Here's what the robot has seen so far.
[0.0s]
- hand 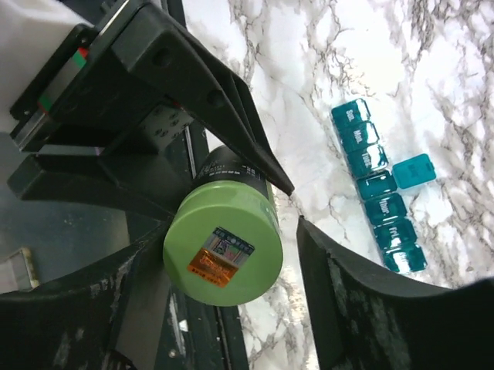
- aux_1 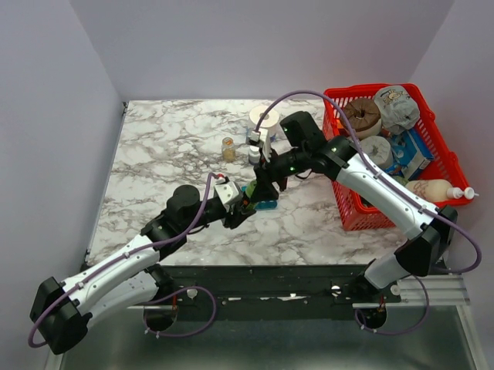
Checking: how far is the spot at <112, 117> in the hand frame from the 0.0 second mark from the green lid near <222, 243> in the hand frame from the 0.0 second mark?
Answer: 0.080 metres
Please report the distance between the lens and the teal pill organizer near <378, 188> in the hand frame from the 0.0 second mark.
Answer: 0.335 metres
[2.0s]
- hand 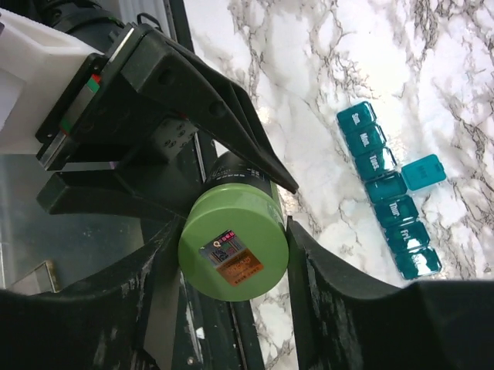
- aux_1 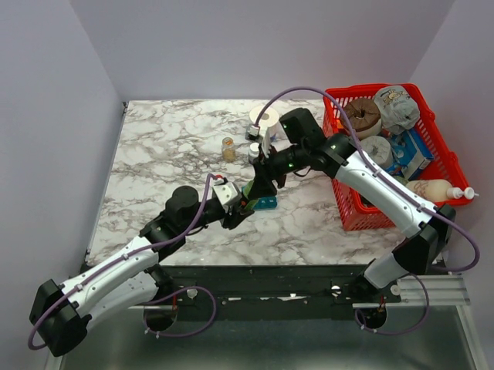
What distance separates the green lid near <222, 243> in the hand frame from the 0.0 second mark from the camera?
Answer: 0.120 metres
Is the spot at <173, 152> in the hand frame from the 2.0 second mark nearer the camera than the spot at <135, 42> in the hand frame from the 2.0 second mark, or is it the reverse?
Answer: The spot at <135, 42> in the hand frame from the 2.0 second mark
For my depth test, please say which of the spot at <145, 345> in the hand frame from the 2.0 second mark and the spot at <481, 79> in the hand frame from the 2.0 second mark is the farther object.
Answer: The spot at <481, 79> in the hand frame from the 2.0 second mark
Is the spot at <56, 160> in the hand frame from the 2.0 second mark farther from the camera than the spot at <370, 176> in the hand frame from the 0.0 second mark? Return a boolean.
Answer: False
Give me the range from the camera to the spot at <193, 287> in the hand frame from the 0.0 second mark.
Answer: 0.128 metres
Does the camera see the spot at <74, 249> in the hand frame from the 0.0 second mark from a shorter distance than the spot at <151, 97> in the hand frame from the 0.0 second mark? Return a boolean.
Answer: False
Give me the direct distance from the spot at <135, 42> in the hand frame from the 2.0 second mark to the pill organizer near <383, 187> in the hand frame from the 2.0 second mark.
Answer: 0.296 metres
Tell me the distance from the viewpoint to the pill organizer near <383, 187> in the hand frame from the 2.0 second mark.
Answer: 0.334 metres
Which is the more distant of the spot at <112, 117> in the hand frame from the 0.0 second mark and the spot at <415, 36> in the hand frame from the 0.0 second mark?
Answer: The spot at <415, 36> in the hand frame from the 0.0 second mark
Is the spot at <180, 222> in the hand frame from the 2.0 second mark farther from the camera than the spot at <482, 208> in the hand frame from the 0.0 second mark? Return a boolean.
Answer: False
